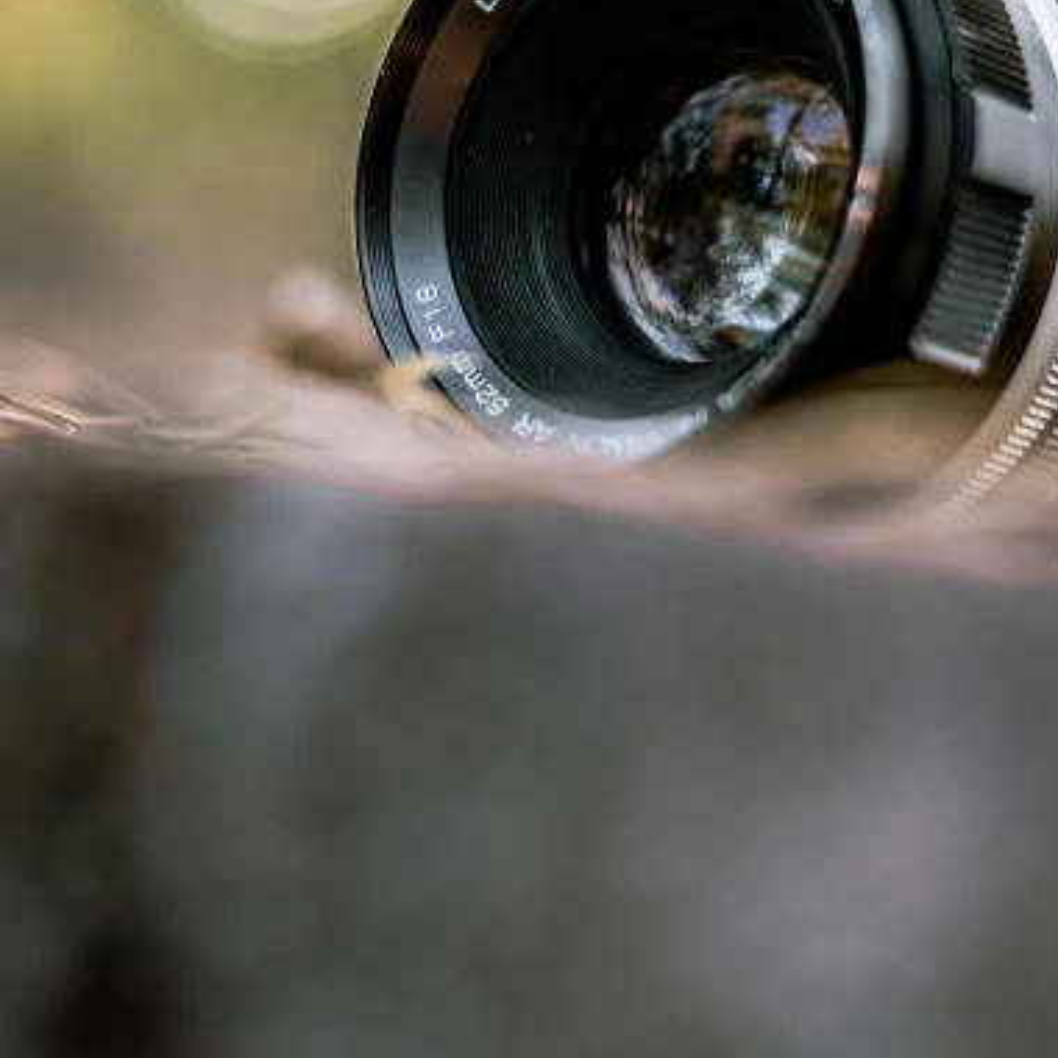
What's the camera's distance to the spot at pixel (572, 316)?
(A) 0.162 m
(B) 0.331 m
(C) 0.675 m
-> (B) 0.331 m
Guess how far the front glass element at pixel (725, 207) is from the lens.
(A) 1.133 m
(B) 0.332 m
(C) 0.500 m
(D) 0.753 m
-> (B) 0.332 m
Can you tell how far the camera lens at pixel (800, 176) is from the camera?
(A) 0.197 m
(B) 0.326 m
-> (B) 0.326 m
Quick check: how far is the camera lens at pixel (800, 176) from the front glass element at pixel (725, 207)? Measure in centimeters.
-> 1.0 cm.
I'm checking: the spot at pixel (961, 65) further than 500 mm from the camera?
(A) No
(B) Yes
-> (A) No
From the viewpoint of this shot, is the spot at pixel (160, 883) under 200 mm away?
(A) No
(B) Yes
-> (A) No
